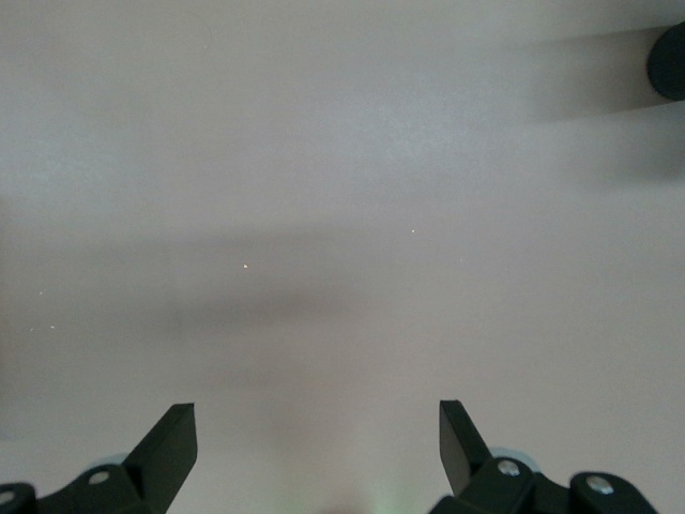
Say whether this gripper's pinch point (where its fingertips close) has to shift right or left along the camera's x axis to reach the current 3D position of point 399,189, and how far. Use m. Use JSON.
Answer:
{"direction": "right", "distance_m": 0.087}

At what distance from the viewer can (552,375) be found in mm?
628

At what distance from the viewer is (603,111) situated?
21.70 inches

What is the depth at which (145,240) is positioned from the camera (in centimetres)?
59.3

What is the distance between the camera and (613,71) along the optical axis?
54.1 centimetres

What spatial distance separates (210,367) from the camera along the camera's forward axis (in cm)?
63.1

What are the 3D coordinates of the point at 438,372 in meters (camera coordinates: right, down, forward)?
(0.142, 0.172, 0.629)

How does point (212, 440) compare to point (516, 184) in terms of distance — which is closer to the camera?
point (516, 184)

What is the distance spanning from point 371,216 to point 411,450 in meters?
0.377

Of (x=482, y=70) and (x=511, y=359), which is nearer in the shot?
(x=482, y=70)

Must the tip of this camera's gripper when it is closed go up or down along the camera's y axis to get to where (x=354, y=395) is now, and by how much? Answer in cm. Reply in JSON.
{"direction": "down", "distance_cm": 15.1}

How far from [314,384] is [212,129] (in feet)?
1.312

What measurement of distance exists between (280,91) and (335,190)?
149mm

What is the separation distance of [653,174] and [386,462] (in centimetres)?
57.8

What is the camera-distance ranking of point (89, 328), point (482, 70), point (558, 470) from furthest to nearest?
point (558, 470), point (89, 328), point (482, 70)

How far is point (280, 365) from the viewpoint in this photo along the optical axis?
62.9 centimetres

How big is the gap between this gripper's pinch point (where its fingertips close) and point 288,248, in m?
0.441

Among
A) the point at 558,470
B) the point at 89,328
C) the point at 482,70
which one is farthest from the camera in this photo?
the point at 558,470

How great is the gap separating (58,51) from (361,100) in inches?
15.97

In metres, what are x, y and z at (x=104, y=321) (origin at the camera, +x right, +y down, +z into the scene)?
(-0.362, 0.095, 0.618)

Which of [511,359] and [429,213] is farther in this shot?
[511,359]

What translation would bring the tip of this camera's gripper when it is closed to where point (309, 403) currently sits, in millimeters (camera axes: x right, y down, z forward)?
(-44, 164, 478)

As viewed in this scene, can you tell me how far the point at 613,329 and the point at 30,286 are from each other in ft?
2.852

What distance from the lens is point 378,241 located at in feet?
1.936

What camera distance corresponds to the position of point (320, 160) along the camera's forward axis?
0.568m

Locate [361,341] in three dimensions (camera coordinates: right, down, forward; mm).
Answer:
(24, 123, 620)

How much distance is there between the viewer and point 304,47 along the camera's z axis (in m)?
0.540
